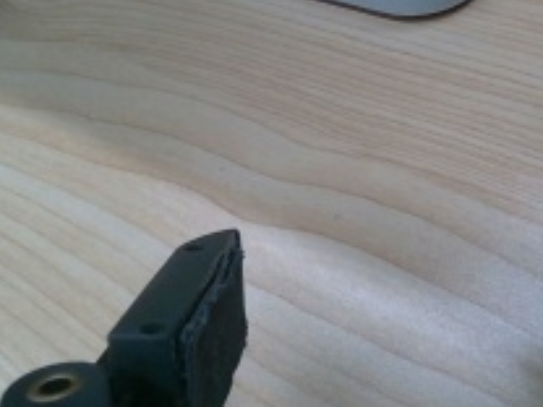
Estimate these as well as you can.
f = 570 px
Of the pair pixel x=471, y=256 and pixel x=275, y=204, the one farther out is pixel x=275, y=204.
Of the pair pixel x=515, y=183 and pixel x=168, y=1, the one farther out is pixel x=168, y=1.
Of the pair pixel x=178, y=397 and pixel x=296, y=243, the one farther out is pixel x=296, y=243.
distance from pixel x=168, y=1 to pixel x=471, y=256 is roughly 15.1cm
